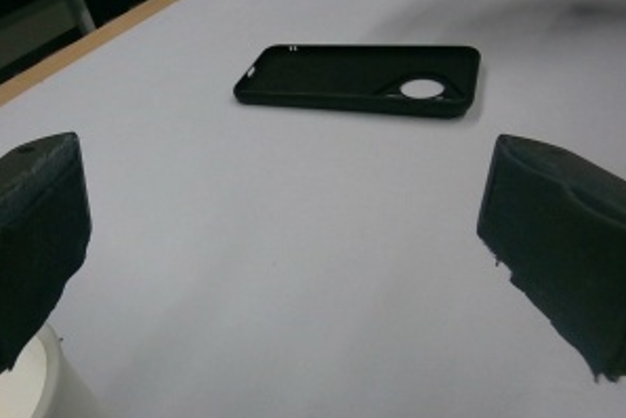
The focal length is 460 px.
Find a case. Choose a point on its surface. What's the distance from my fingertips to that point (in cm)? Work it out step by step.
Where the fingertips would meet: pixel (273, 154), depth ≈ 10.8 cm
Case: pixel (360, 80), depth ≈ 33.8 cm
Forward = object depth - fingertip depth = 33.8 - 10.8 = 23.0 cm
Right of the fingertips ≈ 7.4 cm
Down from the fingertips ≈ -6.5 cm
Straight-line distance = √(forward² + right² + down²) = √(23.0² + 7.4² + (-6.5)²) = 25.0 cm
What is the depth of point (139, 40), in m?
0.479
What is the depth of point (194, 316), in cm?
21.0
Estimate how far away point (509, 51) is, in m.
0.337
